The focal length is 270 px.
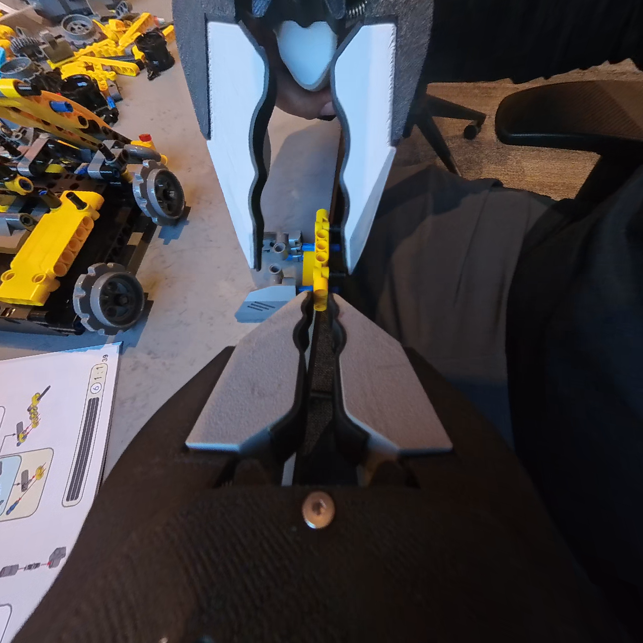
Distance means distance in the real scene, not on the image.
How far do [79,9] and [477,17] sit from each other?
18.15 inches

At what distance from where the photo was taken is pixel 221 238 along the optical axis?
0.191 m

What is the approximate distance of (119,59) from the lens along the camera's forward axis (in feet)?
0.945

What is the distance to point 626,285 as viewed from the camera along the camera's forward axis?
153mm

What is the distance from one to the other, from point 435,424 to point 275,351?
53 mm

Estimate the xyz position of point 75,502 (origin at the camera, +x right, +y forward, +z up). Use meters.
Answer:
(-0.115, 0.127, -0.085)

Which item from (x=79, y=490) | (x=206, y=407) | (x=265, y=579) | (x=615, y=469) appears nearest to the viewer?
(x=265, y=579)

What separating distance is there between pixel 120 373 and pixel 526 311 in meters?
0.295

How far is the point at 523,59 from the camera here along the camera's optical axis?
21.8 centimetres

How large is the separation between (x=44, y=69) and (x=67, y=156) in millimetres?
194

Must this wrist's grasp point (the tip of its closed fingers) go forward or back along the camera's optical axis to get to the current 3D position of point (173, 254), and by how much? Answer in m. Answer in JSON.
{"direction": "forward", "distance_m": 0.035}

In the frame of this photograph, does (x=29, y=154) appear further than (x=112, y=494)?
Yes

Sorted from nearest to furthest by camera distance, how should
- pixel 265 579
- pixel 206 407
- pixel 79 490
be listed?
pixel 265 579, pixel 206 407, pixel 79 490

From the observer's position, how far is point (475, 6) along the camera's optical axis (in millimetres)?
187

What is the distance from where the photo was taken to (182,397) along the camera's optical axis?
0.250 feet

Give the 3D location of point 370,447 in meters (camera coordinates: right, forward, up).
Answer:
(0.012, 0.067, -0.032)

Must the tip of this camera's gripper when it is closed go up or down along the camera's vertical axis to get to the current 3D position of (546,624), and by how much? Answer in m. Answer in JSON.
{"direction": "down", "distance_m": 0.058}

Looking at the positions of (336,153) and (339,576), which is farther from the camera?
(336,153)

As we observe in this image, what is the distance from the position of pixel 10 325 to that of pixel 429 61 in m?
0.337

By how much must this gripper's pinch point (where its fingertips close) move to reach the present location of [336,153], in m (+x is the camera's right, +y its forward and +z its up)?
(0.013, 0.070, 0.123)

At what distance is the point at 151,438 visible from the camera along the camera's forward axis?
2.59 inches

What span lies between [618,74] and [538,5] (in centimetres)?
193.5

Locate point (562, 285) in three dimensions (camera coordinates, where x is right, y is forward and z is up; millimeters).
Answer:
(175, 196, 26)

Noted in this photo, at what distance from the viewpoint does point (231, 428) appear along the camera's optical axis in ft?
0.224

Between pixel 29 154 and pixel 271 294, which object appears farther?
pixel 29 154

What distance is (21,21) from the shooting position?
33.0 centimetres

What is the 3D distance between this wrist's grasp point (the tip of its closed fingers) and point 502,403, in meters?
0.181
